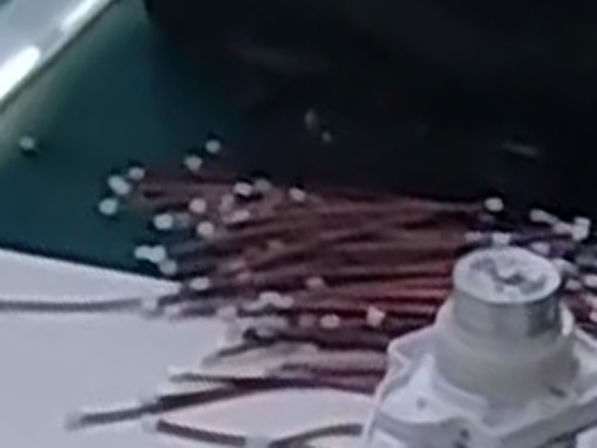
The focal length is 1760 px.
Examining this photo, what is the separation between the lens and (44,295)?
0.53 m

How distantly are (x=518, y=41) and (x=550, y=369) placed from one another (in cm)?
20.0

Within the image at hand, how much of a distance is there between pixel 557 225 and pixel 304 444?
116mm

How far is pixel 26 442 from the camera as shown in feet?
1.58

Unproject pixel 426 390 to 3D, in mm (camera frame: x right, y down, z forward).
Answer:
(28, 37, 390)

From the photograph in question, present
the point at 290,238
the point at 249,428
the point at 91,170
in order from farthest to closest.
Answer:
the point at 91,170, the point at 290,238, the point at 249,428

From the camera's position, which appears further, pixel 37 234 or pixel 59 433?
pixel 37 234

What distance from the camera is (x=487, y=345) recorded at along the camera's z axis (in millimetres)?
381

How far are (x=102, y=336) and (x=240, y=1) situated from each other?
0.577 feet

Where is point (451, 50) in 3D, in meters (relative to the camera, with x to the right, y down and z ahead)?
(0.050, -0.057, 0.571)

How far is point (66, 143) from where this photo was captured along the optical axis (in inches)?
24.83

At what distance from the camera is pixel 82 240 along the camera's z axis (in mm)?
569

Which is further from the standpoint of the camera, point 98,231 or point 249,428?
point 98,231

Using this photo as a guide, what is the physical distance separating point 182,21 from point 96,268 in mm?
161

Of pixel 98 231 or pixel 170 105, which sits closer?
pixel 98 231

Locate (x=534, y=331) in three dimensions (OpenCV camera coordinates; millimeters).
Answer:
(51, 23, 380)

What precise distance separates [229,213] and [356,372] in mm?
84

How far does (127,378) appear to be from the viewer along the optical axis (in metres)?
0.49

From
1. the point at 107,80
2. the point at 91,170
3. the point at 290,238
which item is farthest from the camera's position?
the point at 107,80

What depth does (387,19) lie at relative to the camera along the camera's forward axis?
1.897 feet

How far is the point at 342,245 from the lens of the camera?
541 millimetres

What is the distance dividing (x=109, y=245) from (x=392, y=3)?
121 millimetres

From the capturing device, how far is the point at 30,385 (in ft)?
1.61
